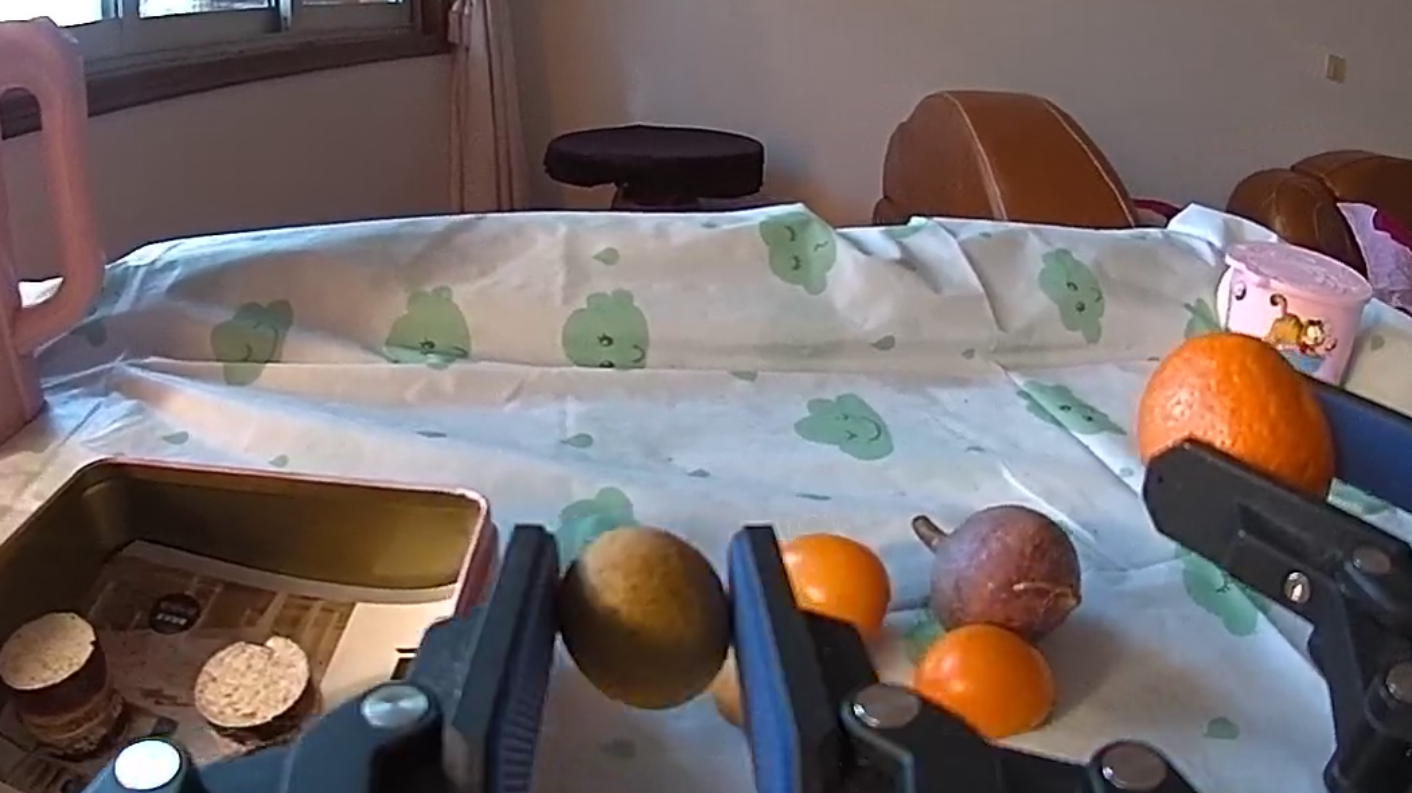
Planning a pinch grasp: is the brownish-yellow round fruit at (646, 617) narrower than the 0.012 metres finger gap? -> No
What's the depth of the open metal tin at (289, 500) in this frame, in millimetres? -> 240 millimetres
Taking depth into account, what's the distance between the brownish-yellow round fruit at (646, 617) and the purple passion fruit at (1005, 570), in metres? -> 0.15 metres
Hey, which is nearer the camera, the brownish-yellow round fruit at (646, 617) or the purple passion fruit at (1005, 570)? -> The brownish-yellow round fruit
